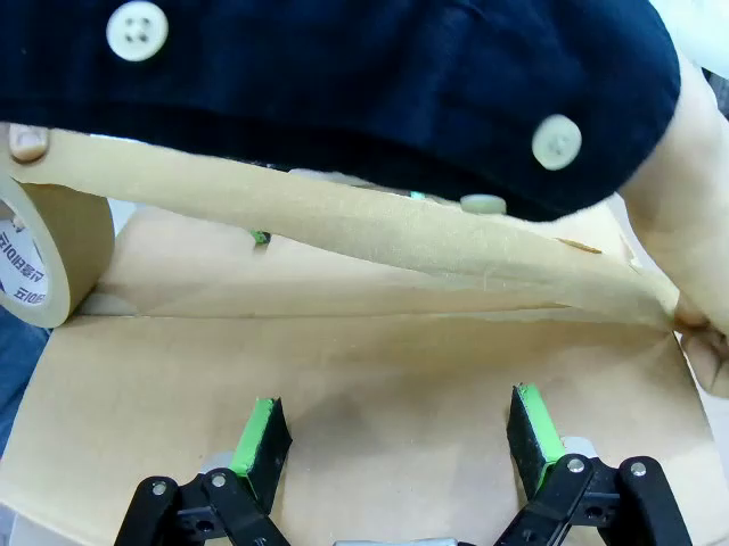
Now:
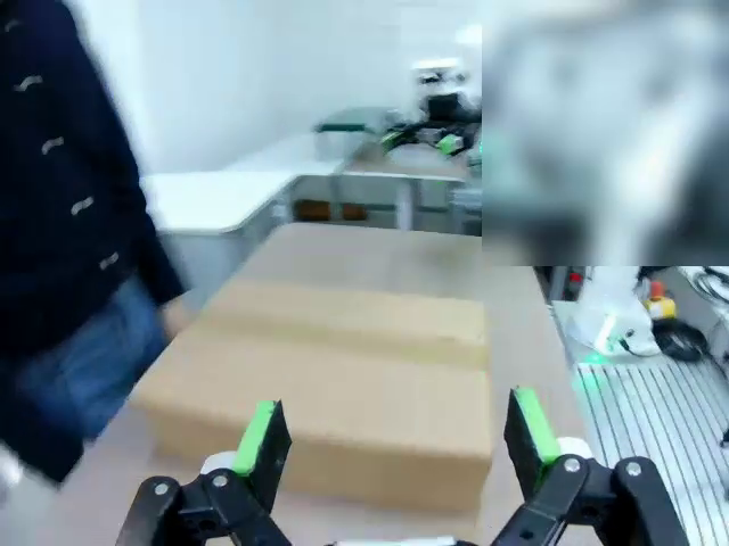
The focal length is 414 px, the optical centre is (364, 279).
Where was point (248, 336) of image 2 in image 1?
[167, 316]
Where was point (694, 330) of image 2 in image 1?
out of view
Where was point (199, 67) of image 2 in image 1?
out of view
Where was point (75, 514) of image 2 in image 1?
out of view
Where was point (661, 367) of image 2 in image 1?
out of view
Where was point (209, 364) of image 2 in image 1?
[97, 400]
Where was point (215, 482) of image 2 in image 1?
on the gripper
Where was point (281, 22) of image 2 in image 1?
out of view
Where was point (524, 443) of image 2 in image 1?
on the gripper
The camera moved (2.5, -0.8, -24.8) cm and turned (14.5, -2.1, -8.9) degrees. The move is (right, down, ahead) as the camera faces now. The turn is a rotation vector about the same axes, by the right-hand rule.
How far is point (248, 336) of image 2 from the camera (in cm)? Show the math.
In image 1: (167, 316)
Lens distortion: too large to triangulate
Depth ≈ 44.9 cm
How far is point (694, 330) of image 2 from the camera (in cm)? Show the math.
In image 1: out of view, so can't triangulate
Depth ≈ 76.4 cm
